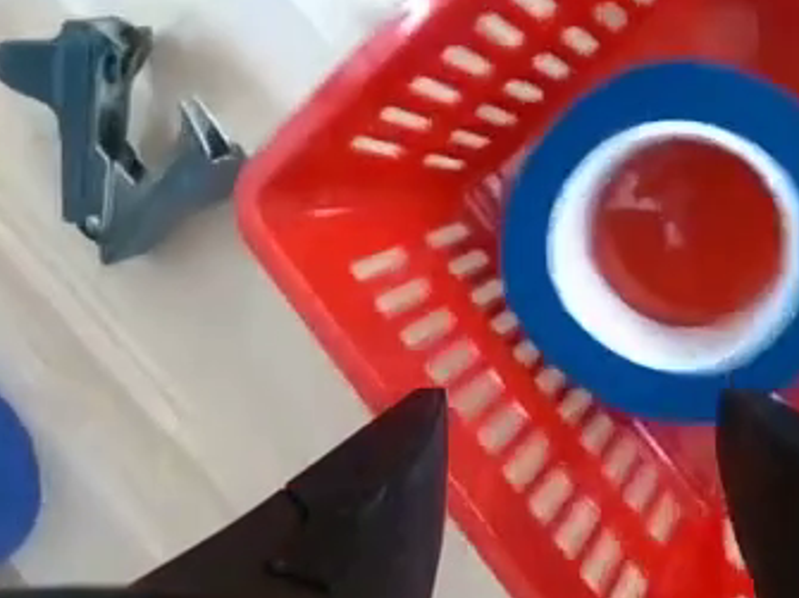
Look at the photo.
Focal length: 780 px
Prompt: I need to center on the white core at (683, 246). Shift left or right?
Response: Right, as far as I can tell.

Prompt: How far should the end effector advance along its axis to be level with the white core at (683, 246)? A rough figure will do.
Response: 2 inches ahead.

